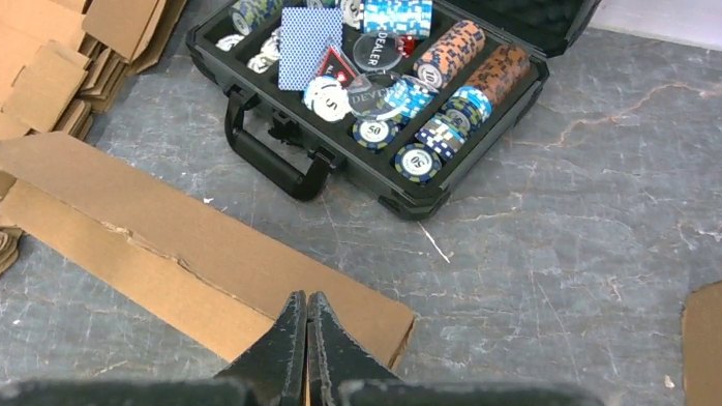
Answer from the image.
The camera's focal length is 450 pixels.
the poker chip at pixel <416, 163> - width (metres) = 0.04
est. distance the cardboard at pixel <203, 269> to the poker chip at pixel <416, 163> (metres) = 0.26
